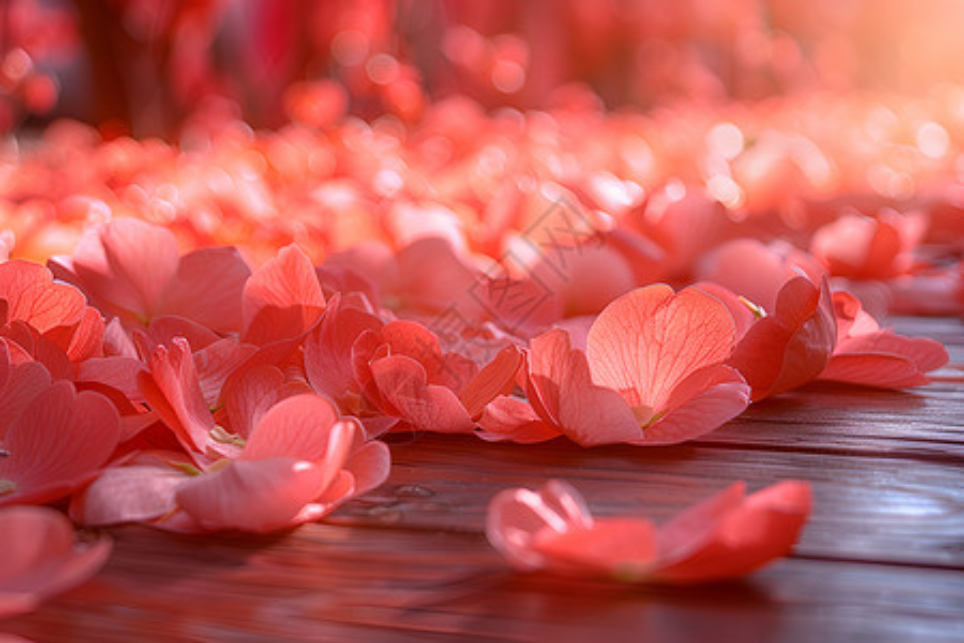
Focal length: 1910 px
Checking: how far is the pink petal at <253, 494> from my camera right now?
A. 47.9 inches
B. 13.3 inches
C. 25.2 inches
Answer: B
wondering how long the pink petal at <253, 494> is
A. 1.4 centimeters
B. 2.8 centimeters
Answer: B
